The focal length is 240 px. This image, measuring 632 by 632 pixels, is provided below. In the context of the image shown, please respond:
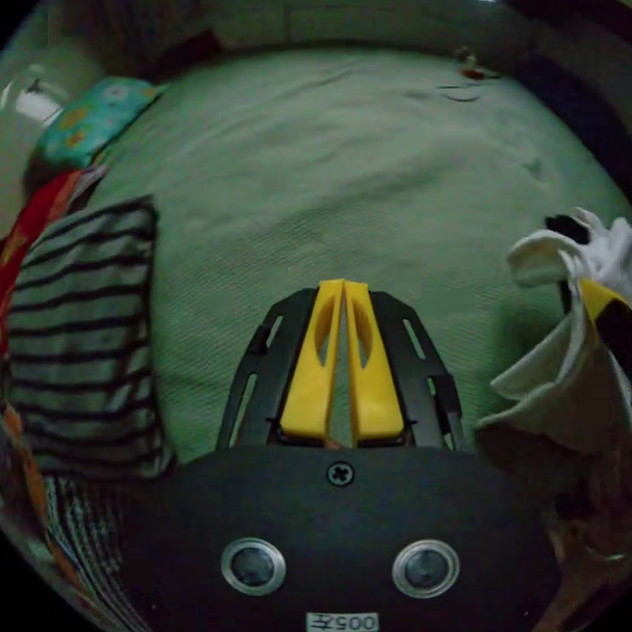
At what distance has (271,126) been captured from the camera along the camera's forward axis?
39.7 cm

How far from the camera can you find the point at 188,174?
37.6 cm

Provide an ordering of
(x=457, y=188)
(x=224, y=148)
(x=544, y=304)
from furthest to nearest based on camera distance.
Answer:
(x=224, y=148) → (x=457, y=188) → (x=544, y=304)

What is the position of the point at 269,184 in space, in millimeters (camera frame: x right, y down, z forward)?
(-81, -211, 345)

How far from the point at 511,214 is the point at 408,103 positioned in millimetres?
405

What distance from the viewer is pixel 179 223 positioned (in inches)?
13.42

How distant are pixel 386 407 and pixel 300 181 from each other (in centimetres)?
36.7

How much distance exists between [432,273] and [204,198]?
38.2cm

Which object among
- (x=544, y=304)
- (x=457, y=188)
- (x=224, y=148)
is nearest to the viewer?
(x=544, y=304)

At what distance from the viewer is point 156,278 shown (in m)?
0.319

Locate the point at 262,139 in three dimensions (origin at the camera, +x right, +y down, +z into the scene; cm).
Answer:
(-11.7, -34.3, 38.4)

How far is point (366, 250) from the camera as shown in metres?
0.299

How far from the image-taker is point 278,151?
0.368m

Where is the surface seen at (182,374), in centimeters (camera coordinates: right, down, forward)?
(-17.8, 7.9, 28.6)

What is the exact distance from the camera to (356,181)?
0.330 meters

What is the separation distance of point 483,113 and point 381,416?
79.7 centimetres

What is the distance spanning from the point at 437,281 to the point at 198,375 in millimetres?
333

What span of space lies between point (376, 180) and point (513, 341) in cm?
31.5

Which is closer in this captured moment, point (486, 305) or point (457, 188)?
point (486, 305)

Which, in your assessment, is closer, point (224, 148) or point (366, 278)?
point (366, 278)

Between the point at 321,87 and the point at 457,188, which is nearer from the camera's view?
the point at 457,188

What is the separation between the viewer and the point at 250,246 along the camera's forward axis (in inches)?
12.49

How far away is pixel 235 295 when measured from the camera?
0.991 ft
